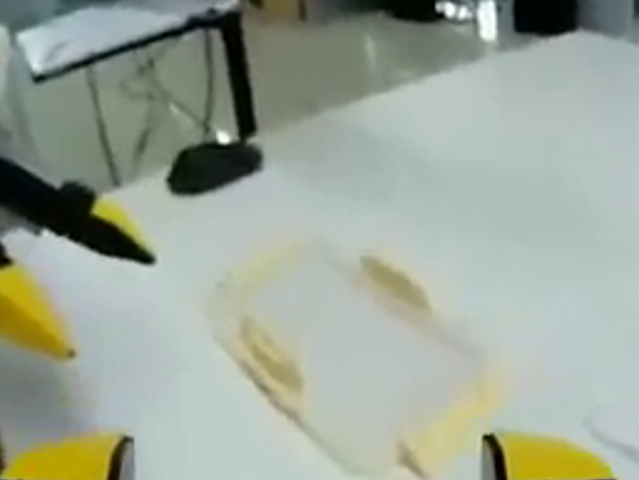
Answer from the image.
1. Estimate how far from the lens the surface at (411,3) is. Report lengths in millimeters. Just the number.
4349
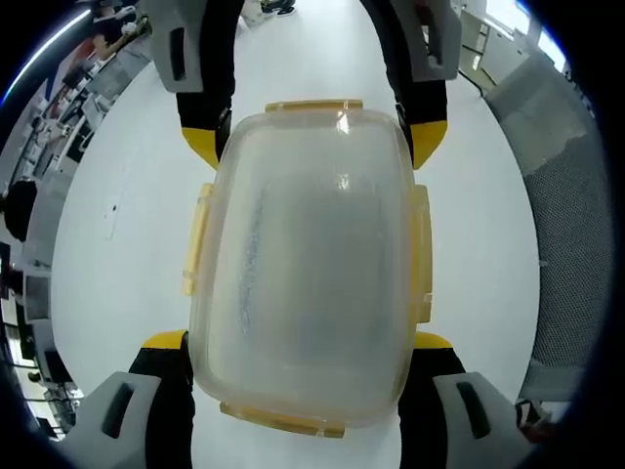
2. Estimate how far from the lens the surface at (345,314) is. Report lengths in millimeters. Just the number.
111
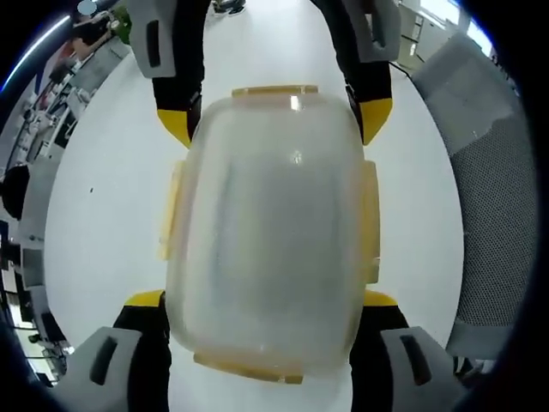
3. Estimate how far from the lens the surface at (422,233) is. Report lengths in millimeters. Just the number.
129
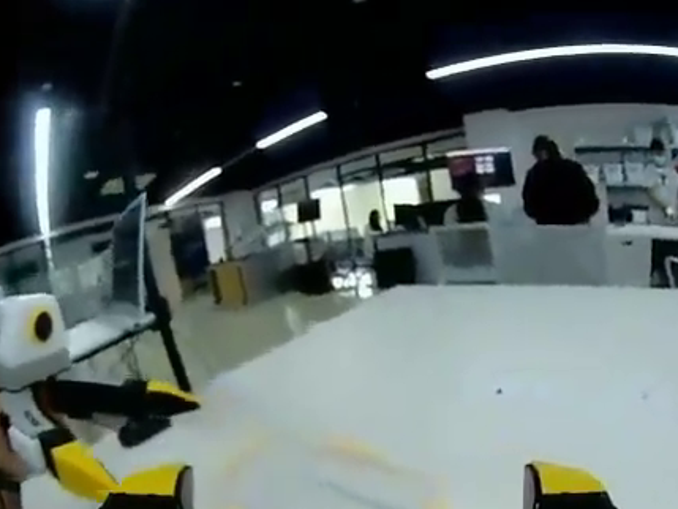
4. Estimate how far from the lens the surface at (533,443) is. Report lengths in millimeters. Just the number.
270
